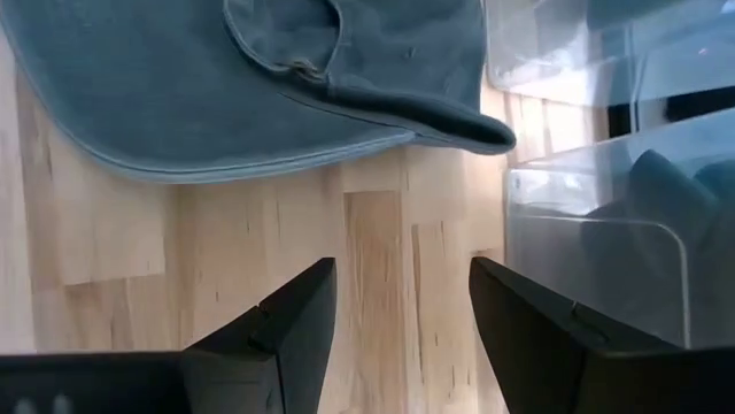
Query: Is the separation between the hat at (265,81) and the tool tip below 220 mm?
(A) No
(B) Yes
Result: (B)
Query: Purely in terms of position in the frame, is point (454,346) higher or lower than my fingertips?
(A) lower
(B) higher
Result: (A)
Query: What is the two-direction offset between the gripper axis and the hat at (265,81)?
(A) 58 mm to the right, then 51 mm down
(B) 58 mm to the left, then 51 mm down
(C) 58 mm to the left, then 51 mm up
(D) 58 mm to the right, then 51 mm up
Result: (C)
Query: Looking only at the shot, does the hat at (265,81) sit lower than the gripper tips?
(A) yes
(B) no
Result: (B)
